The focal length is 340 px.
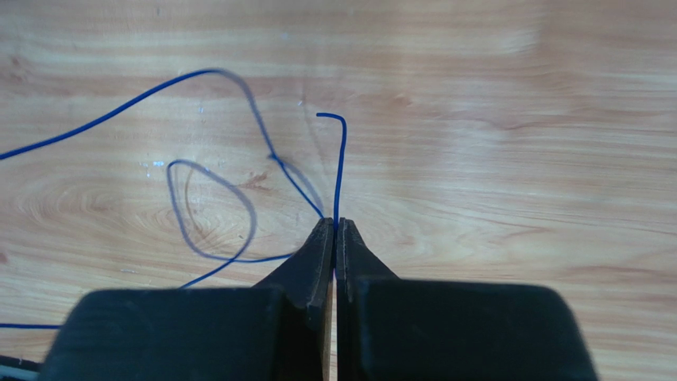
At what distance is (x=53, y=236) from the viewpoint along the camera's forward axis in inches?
11.21

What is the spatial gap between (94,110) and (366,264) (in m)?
0.246

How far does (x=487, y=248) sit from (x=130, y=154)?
25.6 cm

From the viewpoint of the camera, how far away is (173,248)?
26.4cm

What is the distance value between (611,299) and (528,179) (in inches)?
3.76

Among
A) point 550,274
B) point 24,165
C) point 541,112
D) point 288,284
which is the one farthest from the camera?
point 24,165

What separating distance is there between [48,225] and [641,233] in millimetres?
425

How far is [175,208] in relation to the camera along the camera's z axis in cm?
25.3

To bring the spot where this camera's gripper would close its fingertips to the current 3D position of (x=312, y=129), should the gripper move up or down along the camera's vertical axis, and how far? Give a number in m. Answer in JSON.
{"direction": "up", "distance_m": 0.055}

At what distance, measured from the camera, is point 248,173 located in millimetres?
234

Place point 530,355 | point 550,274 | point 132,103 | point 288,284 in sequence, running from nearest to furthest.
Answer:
point 530,355 → point 288,284 → point 550,274 → point 132,103

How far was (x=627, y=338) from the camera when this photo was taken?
0.216 m

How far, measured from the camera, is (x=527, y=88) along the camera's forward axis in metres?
0.187

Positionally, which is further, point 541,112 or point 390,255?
point 390,255

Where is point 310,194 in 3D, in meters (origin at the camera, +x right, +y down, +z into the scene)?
(-0.016, 0.004, 0.229)

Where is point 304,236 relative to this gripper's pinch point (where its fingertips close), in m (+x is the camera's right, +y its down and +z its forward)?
(-0.020, 0.017, 0.090)

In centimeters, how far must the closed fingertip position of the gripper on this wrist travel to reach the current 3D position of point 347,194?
7.7

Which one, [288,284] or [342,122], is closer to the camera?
[288,284]

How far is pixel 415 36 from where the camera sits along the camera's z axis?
0.190 meters

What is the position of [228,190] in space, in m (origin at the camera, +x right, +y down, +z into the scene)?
(-0.075, 0.002, 0.241)

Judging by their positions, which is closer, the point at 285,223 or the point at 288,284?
the point at 288,284

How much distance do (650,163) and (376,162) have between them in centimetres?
15.0

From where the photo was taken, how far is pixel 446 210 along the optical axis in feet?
0.706

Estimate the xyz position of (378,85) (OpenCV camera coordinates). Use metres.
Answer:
(0.026, -0.061, 0.201)

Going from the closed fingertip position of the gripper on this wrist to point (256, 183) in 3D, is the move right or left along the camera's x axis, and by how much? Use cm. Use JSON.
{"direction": "left", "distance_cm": 5.3}

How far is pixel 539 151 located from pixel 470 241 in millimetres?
67

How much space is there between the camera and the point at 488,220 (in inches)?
8.34
